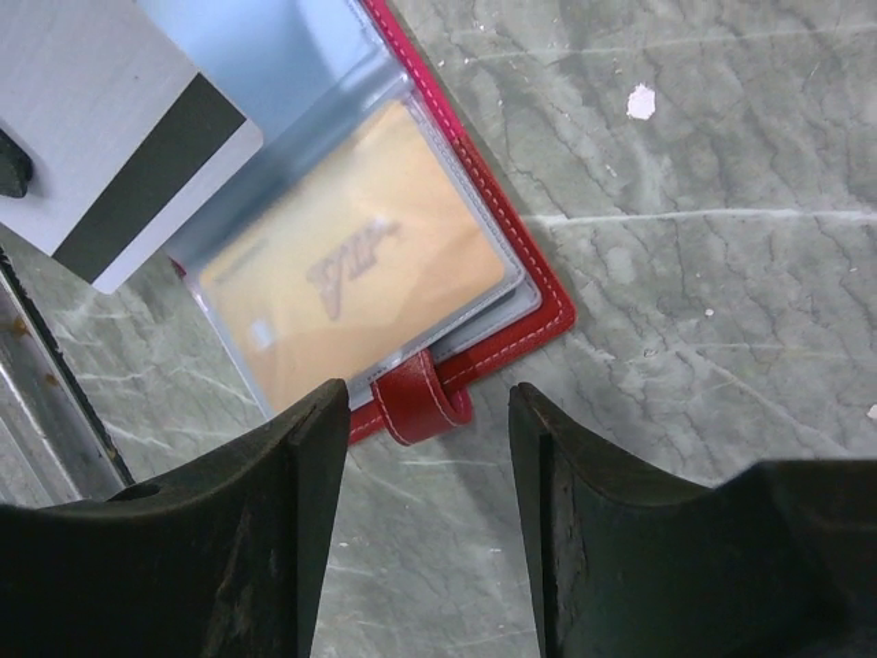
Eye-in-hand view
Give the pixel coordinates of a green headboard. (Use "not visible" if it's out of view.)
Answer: not visible
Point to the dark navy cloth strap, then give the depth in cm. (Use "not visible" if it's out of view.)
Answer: not visible
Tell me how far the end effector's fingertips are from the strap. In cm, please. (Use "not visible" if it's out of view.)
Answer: The gap between the jaw tips and the strap is about 0.7 cm.
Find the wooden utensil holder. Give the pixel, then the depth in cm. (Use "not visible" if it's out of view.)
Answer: not visible
